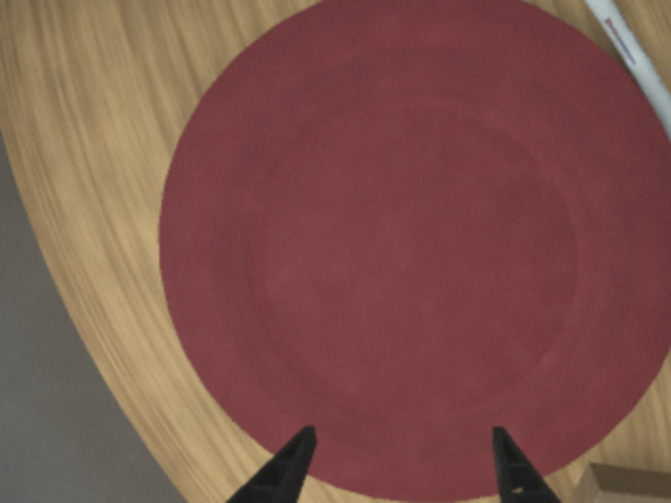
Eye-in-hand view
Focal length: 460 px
Query: What depth does the camera see the plate at (425, 238) at (millimetres)? Just the number.
Result: 209
Query: What distance separates the spot at pixel (211, 126) from the camera (millimetres)? Just the number.
Result: 212
Query: Estimate depth: the spot at pixel (461, 336). (Unit: millimetres) Just the number.
Result: 216
Query: Tell me the distance from the viewpoint to the pen at (629, 51). (Unit: millimetres) Just the number.
Result: 162
